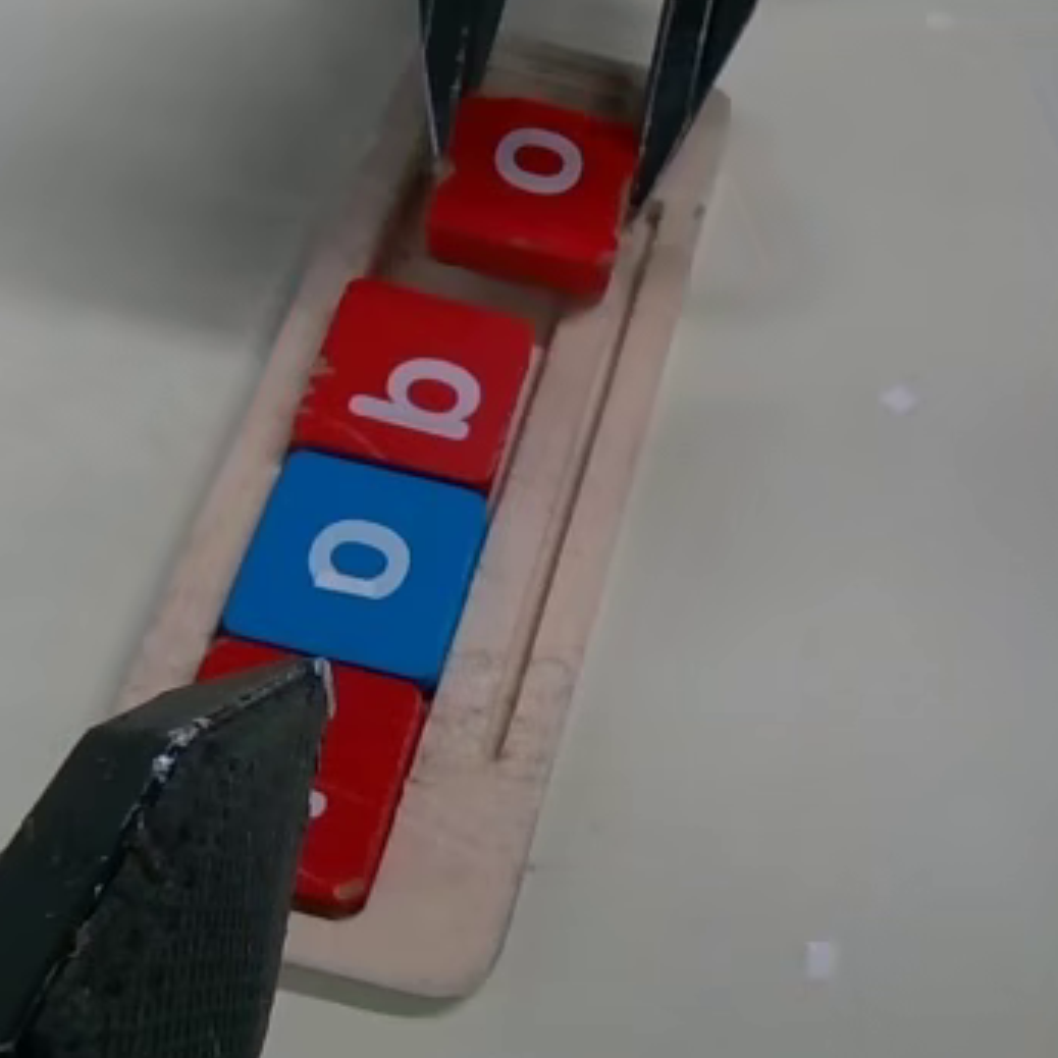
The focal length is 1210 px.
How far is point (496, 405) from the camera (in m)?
0.183
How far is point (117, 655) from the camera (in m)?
0.170
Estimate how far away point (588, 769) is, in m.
0.170
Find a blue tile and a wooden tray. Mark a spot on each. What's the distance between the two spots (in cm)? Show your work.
Blue tile: pixel (359, 567), depth ≈ 17.1 cm
Wooden tray: pixel (426, 940), depth ≈ 15.6 cm
Offset in the image plane ≈ 5.0 cm
Depth offset = 17.1 - 15.6 = 1.5 cm
Total distance = √(offset in the image plane² + depth offset²) = √(5.0² + 1.5²) = 5.2 cm
